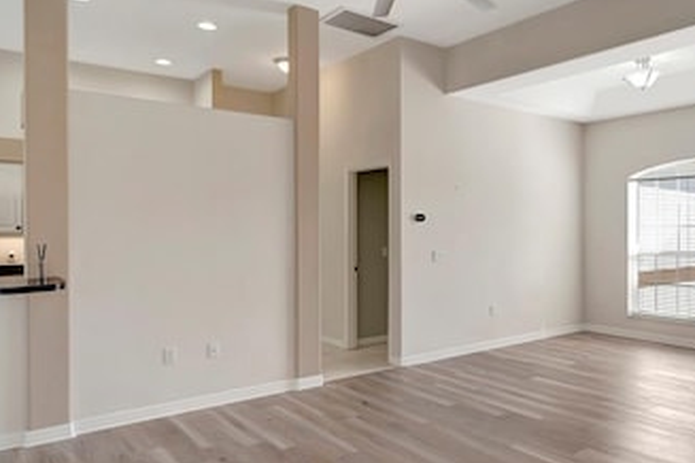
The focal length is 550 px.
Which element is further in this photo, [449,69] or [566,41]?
[449,69]

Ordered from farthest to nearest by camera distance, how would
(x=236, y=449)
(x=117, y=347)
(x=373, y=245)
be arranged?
(x=373, y=245), (x=117, y=347), (x=236, y=449)

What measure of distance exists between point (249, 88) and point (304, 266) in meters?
3.94

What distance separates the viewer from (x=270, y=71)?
23.9ft

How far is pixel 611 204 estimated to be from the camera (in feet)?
22.4

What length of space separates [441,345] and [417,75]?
2941 mm

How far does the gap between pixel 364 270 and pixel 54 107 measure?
3.65 metres

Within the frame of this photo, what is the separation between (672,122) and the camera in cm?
609

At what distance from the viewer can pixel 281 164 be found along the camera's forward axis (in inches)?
200

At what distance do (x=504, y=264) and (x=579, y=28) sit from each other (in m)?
2.94

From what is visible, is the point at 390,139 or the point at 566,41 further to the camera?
the point at 390,139

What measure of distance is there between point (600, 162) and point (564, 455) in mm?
4932

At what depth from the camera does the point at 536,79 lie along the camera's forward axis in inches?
205

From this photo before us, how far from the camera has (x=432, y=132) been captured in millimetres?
5903

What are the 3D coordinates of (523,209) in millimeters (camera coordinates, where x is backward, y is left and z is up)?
(-6582, -2272, 284)

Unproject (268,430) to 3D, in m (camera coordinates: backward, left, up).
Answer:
(-4.09, 0.50, -1.41)

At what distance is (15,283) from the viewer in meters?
4.14

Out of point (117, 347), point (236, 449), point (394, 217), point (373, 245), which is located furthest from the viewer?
point (373, 245)

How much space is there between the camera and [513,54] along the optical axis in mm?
5118

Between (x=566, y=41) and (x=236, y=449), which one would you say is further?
(x=566, y=41)

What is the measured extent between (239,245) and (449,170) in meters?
2.44

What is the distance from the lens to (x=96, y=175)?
443 centimetres

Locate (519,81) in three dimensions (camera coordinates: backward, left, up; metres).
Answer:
(-5.33, -1.80, 1.54)
